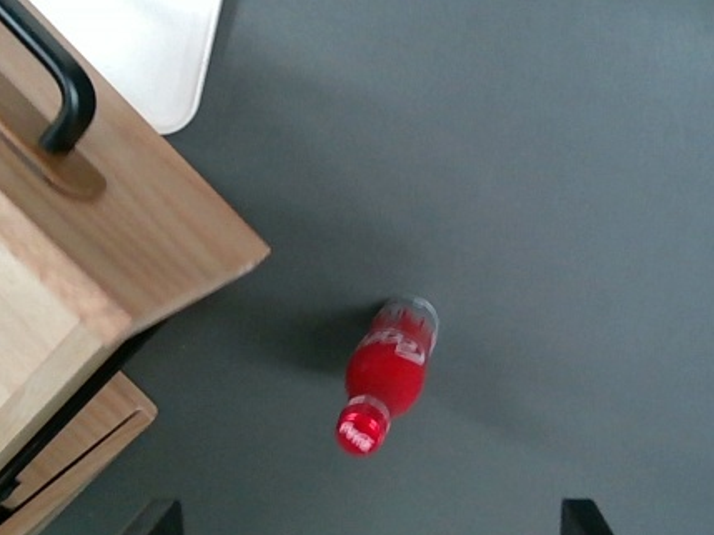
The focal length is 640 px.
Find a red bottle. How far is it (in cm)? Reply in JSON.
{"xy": [388, 365], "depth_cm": 41.5}
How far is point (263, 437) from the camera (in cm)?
58.6
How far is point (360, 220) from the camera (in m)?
0.518
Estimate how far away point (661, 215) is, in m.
0.488
